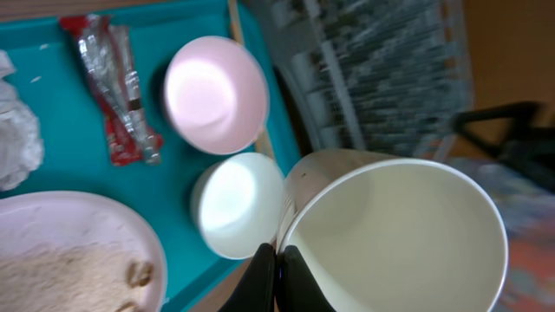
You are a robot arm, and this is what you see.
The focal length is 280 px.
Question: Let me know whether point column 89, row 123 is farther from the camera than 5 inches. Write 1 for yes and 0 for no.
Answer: 1

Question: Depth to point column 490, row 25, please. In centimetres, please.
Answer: 65.4 centimetres

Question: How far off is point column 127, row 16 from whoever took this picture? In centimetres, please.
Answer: 26.1 centimetres

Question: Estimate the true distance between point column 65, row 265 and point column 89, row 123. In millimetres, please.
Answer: 123 millimetres

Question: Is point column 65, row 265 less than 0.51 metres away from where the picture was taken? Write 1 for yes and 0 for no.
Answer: 1

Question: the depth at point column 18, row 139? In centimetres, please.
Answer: 19.7 centimetres

